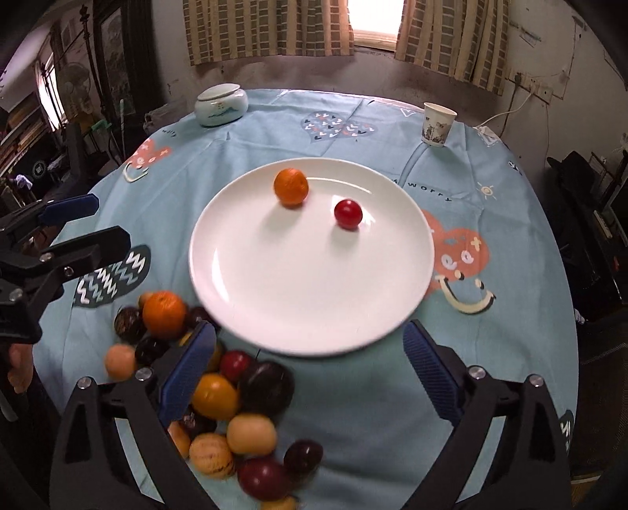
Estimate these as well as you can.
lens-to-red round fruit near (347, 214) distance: 25.9 centimetres
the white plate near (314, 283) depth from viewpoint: 23.6 centimetres
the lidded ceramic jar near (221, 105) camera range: 44.6 centimetres
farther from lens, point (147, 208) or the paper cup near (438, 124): The paper cup near (438, 124)
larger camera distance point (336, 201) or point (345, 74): Point (345, 74)
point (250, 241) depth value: 26.7 centimetres
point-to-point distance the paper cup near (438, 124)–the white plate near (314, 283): 40.7 centimetres
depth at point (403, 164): 36.7 centimetres
